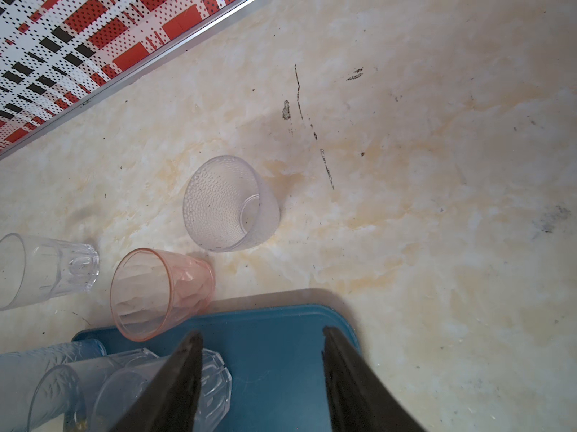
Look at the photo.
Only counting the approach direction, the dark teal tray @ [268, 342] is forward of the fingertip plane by 9.6 cm.
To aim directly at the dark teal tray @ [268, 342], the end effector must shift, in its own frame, down.
